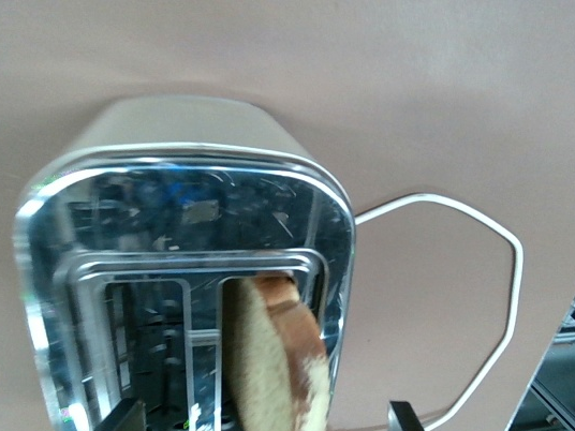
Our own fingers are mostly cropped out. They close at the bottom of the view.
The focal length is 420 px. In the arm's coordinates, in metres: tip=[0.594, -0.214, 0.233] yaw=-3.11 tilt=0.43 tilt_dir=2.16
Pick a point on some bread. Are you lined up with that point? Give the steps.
Bread: at (274, 374)
Spot straight below the gripper: (254, 347)
Gap right in the image ≈ 0.007 m
Gap up in the image ≈ -0.005 m
Image right, in the arm's axes = (cos(yaw), sin(yaw)) = (cos(-3.11), sin(-3.11)) = (-1.000, -0.032)
Image up, in the arm's axes = (-sin(yaw), cos(yaw)) = (0.032, -1.000)
Move = gap right × image right + gap up × image up = 0.007 × (-1.000, -0.032) + (-0.005) × (0.032, -1.000) = (-0.007, 0.005) m
Target = tip + move = (0.594, -0.214) + (-0.007, 0.005) = (0.587, -0.209) m
Length of the move = √((-0.007)² + 0.005²) = 0.009 m
Lined up (within 0.02 m)? 0.009 < 0.02, so yes
